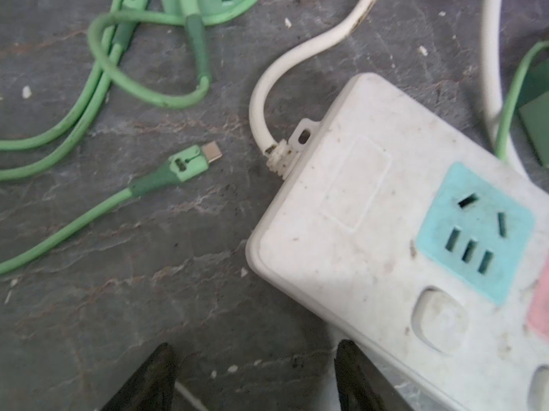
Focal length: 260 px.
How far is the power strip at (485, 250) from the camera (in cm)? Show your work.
Actual size ≈ 7.8 cm
Edges: (401, 370), (532, 184)
Size in the image = √((532 - 401)² + (370 - 184)²) = 228 px
Depth = focal length × actual size / size in the image = 260 × 7.8 / 228 = 8.9 cm
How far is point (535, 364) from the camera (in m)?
0.082
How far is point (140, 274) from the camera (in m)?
0.102
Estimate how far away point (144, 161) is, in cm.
11.0
